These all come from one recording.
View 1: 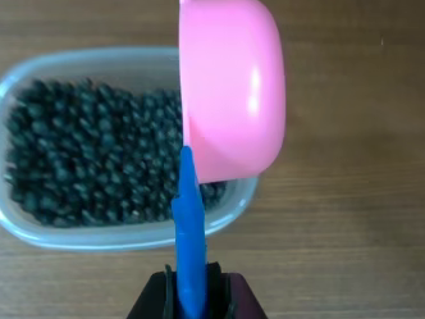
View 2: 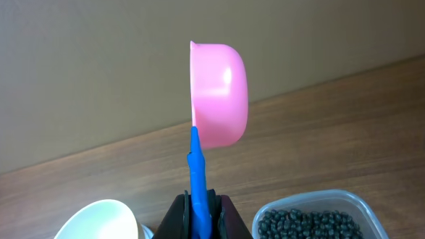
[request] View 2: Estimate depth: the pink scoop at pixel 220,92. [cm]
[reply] 13 centimeters
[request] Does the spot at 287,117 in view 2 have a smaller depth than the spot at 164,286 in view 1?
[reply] no
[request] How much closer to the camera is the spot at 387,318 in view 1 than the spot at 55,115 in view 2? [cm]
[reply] 26 centimeters
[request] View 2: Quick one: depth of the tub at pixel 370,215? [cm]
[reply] 30 centimeters
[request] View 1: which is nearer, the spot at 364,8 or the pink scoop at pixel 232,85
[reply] the pink scoop at pixel 232,85
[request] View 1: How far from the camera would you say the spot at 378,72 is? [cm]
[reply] 36 centimeters
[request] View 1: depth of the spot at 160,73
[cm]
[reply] 27 centimeters
